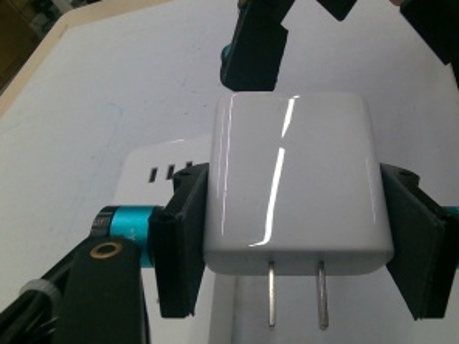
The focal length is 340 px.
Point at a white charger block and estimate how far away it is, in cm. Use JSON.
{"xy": [296, 216], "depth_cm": 7.7}
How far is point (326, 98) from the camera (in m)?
0.093
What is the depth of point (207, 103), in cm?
31.7
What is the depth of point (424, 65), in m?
0.261
